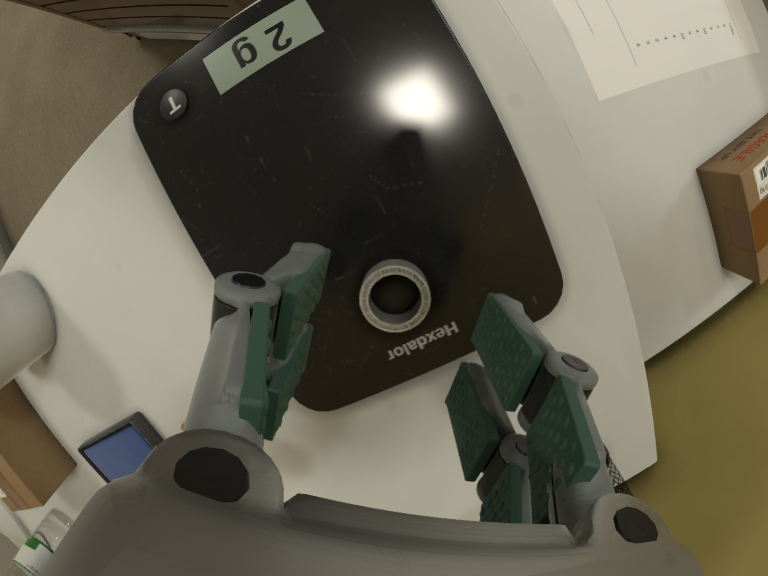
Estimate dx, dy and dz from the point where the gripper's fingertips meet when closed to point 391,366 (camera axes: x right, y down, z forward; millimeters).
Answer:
(1, 22, 81)

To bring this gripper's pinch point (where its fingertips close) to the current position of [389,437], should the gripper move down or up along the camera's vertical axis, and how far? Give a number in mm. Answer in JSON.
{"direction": "down", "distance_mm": 80}

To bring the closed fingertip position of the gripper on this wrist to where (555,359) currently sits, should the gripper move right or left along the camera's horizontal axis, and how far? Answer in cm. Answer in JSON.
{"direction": "right", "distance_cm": 4.1}

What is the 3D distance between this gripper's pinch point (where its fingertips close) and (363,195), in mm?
85

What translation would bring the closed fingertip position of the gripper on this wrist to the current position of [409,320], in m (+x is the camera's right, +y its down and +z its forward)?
(0.009, -0.006, 0.059)

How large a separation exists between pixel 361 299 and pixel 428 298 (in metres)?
0.032

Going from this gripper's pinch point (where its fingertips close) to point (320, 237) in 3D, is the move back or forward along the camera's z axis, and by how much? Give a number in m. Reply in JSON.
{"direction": "forward", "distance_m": 0.059}

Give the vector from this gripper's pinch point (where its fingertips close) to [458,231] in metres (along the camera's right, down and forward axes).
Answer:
(0.033, -0.050, 0.056)

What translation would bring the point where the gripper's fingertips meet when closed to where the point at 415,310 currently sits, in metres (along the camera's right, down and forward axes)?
(0.013, -0.011, 0.063)

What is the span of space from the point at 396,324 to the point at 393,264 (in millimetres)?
30

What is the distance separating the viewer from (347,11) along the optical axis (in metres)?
0.149

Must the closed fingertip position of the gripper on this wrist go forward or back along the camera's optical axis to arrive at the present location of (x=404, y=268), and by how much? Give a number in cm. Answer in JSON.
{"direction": "forward", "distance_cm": 5.1}

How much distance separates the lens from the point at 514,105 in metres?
0.178

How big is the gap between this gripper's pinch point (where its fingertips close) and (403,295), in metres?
0.070

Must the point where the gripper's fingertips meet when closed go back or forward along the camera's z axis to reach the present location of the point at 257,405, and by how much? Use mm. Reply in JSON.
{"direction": "back", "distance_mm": 78}

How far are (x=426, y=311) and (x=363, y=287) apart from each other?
0.033m

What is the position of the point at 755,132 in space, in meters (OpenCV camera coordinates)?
(0.418, -0.175, 0.258)

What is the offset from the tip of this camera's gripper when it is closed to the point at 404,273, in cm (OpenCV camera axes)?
(0.7, -2.9, 5.1)

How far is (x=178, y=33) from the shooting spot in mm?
657

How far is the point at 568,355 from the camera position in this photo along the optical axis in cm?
9.3
